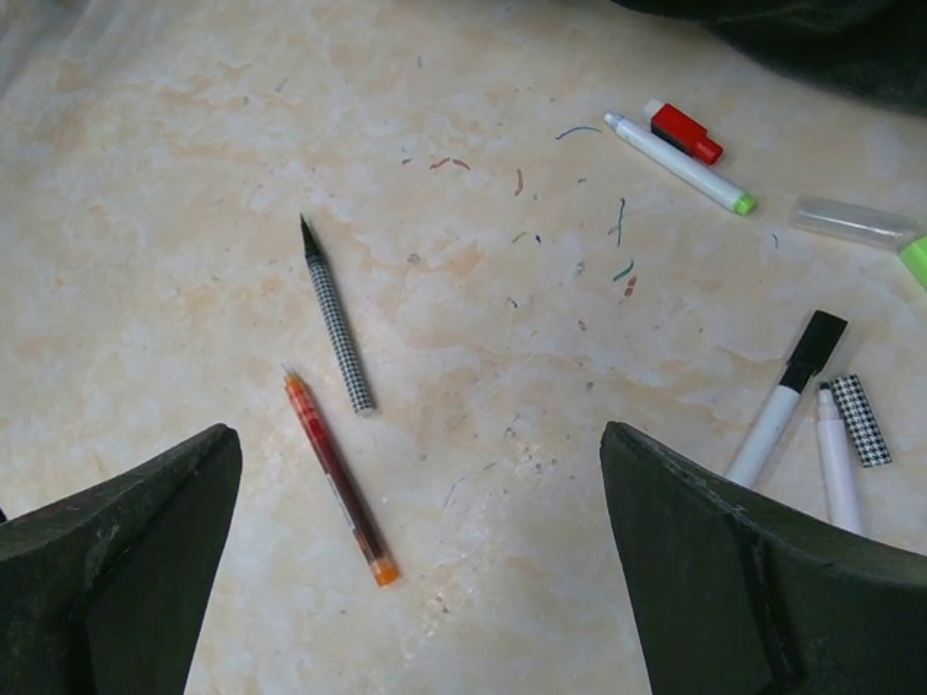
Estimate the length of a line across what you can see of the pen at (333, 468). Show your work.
Physical size: about 11.7 cm
Endpoints: (285, 371), (390, 581)
Size in pixels = sqrt((390 - 285)^2 + (581 - 371)^2) = 235 px
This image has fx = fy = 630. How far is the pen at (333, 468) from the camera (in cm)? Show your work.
Distance from the camera = focal length * physical size / size in pixels = 630 * 11.7 / 235 = 31.4 cm
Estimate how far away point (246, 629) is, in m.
0.307
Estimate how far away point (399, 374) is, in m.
0.312
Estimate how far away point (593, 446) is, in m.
0.274
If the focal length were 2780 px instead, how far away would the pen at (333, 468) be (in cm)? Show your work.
Distance from the camera = focal length * physical size / size in pixels = 2780 * 11.7 / 235 = 138.4 cm
